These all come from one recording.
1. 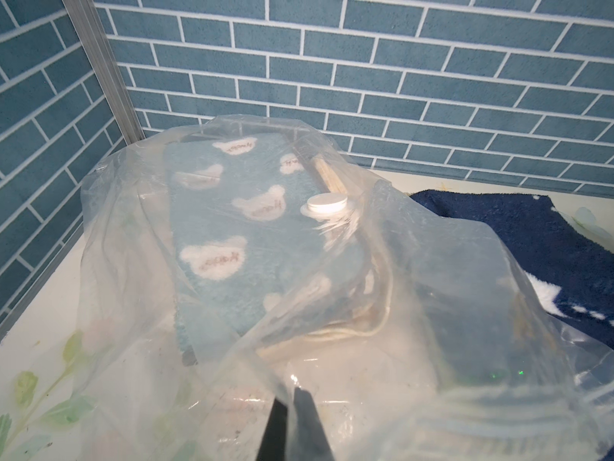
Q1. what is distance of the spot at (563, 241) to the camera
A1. 40.1 centimetres

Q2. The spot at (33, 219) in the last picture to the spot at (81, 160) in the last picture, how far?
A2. 13.1 centimetres

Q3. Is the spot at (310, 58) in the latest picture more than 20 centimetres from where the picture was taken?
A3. yes

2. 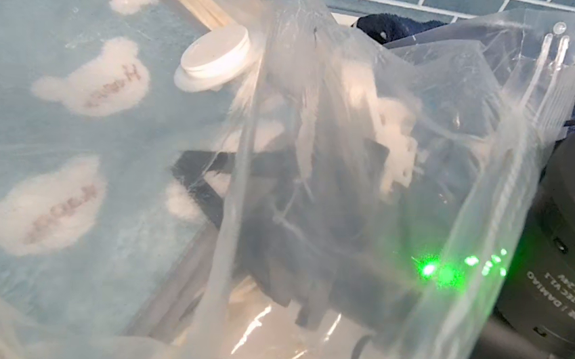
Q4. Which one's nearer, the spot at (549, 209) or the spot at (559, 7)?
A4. the spot at (549, 209)

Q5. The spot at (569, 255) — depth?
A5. 14.6 centimetres

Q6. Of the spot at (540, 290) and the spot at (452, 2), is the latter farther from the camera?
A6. yes

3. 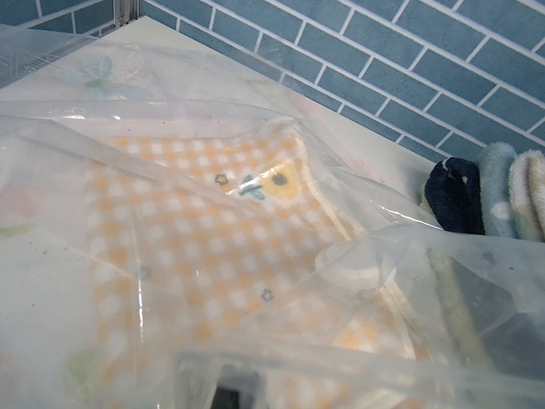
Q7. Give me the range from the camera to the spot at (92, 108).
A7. 29.7 centimetres

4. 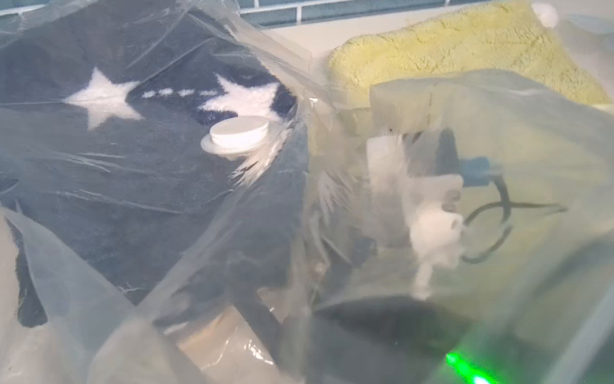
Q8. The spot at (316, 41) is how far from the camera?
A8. 53.9 centimetres

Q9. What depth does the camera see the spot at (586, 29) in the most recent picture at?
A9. 54.8 centimetres

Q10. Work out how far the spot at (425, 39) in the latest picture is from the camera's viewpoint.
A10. 46.2 centimetres

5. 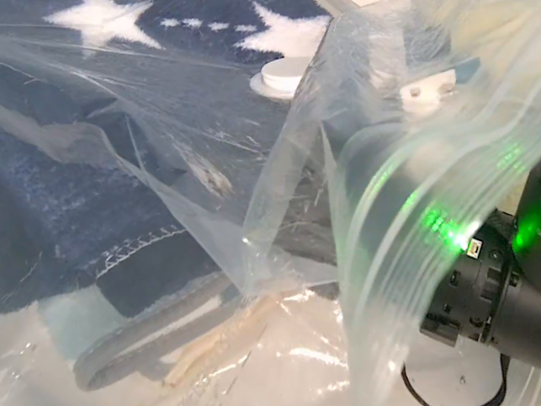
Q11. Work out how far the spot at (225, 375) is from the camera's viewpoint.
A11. 36.2 centimetres

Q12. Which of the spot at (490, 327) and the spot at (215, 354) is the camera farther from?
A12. the spot at (215, 354)

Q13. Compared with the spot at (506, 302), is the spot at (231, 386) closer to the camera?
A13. no

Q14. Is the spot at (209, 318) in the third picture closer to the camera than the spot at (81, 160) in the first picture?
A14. yes

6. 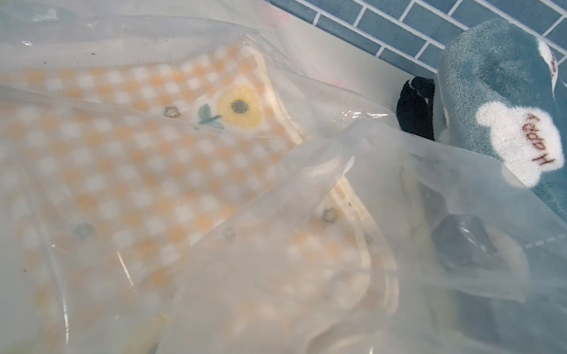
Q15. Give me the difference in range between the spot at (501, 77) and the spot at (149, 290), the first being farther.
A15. 3.9 centimetres

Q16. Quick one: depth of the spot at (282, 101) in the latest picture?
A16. 39.5 centimetres

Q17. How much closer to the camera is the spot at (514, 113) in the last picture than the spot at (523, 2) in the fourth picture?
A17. 20.9 centimetres

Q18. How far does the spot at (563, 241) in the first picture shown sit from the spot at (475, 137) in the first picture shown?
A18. 24.4 centimetres

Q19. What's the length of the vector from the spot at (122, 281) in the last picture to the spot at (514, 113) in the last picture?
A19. 33.8 centimetres

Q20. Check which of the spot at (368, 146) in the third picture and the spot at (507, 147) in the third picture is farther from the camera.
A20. the spot at (368, 146) in the third picture

